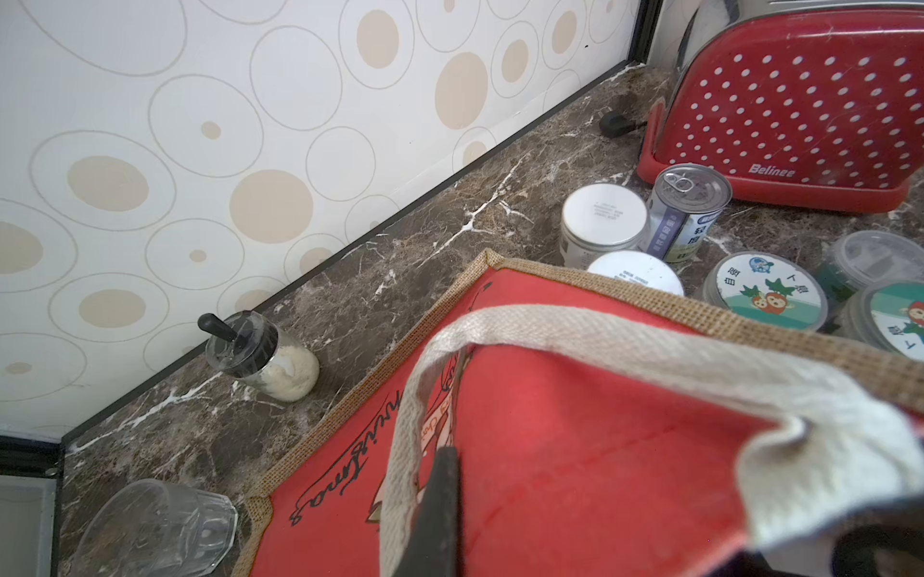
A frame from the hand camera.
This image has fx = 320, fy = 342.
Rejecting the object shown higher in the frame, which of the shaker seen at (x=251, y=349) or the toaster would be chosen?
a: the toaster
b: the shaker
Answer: b: the shaker
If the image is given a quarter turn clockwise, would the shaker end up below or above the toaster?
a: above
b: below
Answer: a: above
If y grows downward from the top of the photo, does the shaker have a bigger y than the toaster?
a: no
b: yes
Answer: b: yes
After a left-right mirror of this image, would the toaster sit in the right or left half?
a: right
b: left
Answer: b: left
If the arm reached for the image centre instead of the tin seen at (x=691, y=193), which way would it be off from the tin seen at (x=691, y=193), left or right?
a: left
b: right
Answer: a: left
